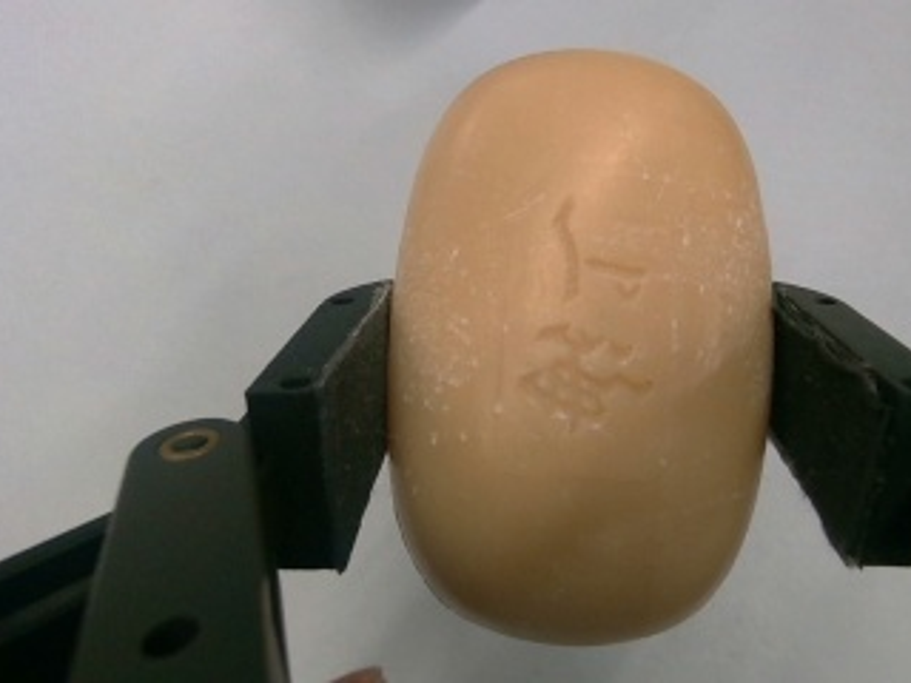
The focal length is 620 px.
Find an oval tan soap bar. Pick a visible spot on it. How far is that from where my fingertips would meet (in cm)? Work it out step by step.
Where the fingertips would meet: pixel (565, 315), depth ≈ 10.8 cm
Oval tan soap bar: pixel (582, 371), depth ≈ 7.9 cm
Ahead = object depth - fingertip depth = 7.9 - 10.8 = -2.9 cm
Right of the fingertips ≈ 0.1 cm
Down from the fingertips ≈ 0.8 cm
Straight-line distance = √(ahead² + right² + down²) = √((-2.9)² + 0.1² + 0.8²) = 3.0 cm
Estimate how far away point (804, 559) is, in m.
0.172
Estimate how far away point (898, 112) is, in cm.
20.5
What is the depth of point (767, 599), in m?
0.169
